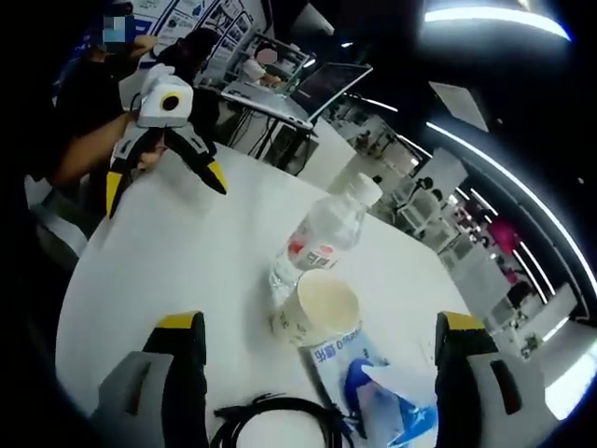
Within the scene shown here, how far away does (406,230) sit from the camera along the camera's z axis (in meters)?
2.787

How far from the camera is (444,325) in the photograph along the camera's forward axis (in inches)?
3.31

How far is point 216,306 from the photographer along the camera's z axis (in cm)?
18.7

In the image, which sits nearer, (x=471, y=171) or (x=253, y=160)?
(x=253, y=160)

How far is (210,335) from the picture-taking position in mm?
159

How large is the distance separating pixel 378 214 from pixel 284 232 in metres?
3.320

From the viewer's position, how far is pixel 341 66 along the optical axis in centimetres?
50.0

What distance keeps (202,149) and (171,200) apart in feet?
0.303

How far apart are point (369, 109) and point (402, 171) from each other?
6.265 feet

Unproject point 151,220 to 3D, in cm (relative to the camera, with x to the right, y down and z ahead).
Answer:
(-22.3, -0.9, 19.7)

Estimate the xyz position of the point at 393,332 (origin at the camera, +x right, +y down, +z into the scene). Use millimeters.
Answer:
(141, 197, 316)

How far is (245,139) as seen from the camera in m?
1.346

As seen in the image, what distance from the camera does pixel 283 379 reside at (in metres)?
0.166

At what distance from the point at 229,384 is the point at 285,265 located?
15.2 centimetres

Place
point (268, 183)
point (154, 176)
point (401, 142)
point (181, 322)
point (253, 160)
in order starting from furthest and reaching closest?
point (401, 142)
point (253, 160)
point (268, 183)
point (154, 176)
point (181, 322)

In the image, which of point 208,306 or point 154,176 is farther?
point 154,176

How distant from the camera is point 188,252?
210 mm
